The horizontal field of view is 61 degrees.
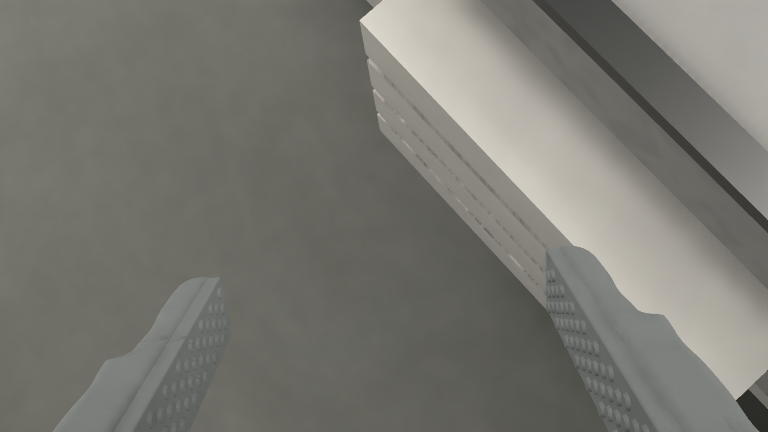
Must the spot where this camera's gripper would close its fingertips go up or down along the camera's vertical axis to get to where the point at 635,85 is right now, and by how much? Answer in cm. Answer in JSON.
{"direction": "up", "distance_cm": 9.9}

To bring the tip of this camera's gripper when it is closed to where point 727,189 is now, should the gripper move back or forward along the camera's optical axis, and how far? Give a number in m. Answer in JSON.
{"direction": "forward", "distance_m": 0.232}

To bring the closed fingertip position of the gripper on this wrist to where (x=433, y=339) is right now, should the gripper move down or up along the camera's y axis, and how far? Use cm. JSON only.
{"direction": "down", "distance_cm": 19.5}

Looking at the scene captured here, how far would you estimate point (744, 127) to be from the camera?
0.408m

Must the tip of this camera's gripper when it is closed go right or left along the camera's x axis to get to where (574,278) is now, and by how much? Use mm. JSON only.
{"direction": "right", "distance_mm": 42}

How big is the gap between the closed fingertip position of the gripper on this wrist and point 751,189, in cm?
31.4

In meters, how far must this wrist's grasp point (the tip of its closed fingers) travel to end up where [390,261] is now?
1.001

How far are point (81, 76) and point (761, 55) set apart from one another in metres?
1.172

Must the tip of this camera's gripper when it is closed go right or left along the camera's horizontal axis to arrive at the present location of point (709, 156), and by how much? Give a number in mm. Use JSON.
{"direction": "right", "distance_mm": 195}

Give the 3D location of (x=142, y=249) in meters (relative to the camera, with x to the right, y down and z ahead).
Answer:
(-0.437, 0.061, 1.190)

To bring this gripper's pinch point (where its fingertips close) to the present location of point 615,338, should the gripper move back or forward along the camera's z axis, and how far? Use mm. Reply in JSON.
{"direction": "back", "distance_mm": 47}

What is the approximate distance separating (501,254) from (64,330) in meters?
0.812

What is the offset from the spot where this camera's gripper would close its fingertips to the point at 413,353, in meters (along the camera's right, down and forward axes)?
(0.051, 0.219, 0.974)

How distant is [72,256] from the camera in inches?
47.03

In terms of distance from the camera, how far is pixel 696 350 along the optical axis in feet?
1.683

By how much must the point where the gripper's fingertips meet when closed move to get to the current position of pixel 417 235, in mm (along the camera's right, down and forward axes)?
(59, 15, 1004)

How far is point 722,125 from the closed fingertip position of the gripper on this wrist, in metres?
0.316

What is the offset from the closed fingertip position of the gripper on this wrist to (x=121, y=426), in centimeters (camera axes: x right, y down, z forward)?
(-4.4, 1.5, -5.8)

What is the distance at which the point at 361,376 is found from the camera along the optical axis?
1.140m

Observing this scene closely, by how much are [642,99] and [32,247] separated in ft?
3.728
